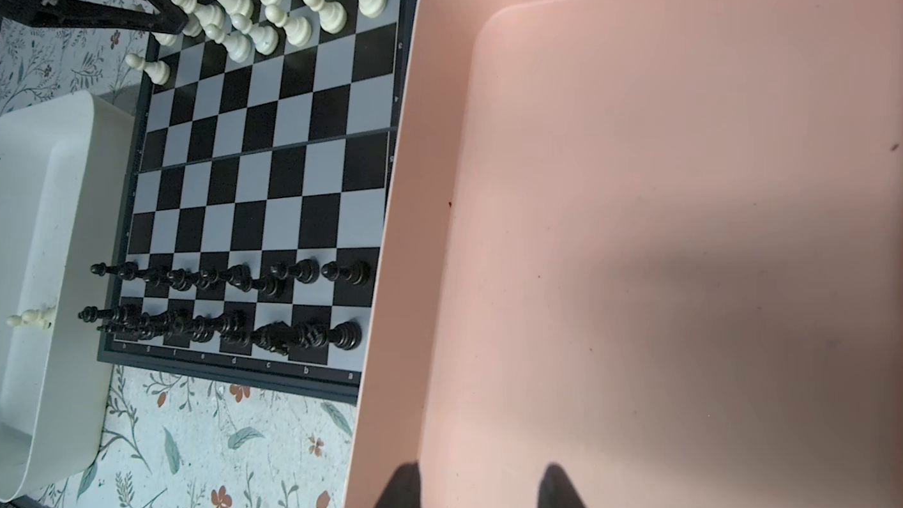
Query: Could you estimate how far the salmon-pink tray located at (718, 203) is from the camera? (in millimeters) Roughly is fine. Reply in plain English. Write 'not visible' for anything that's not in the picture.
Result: The salmon-pink tray located at (718, 203) appears at a camera distance of 164 mm.
